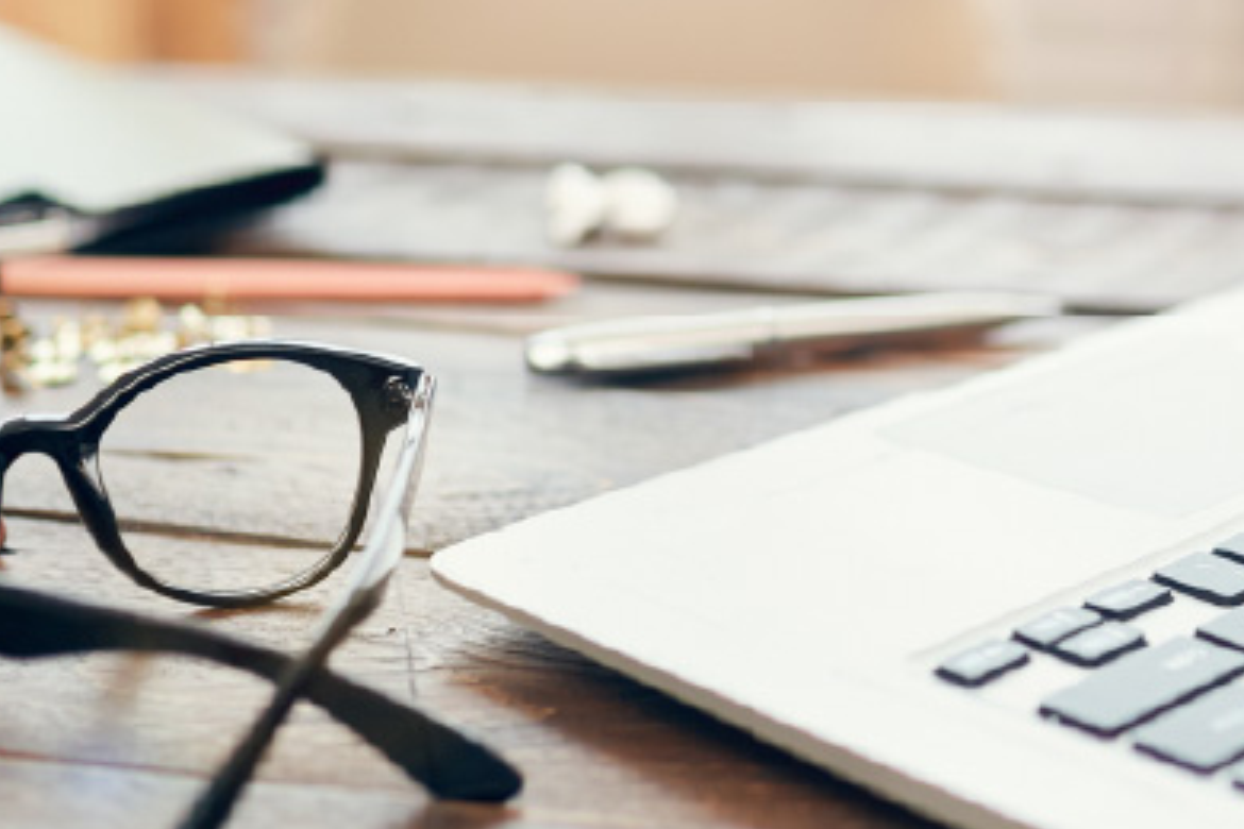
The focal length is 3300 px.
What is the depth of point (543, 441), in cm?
70.5
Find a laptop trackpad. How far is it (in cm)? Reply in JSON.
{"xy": [1172, 425], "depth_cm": 66.9}
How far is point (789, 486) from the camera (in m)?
0.634
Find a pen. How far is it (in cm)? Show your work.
Position in the image: (770, 330)
Edges: (527, 355), (1051, 304)
Span in the image = sqrt((1051 - 527)**2 + (355 - 304)**2) = 526 px
True span ~ 12.1 cm
Distance from the camera = focal length * true span / span in the image = 3300 * 12.1 / 526 = 75.9 cm
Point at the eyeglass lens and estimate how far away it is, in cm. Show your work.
Position in the image: (234, 473)
Edges: (116, 514), (358, 428)
Span in the image = sqrt((358 - 116)**2 + (514 - 428)**2) = 257 px
True span ~ 5.2 cm
Distance from the camera = focal length * true span / span in the image = 3300 * 5.2 / 257 = 66.8 cm
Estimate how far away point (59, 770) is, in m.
0.558
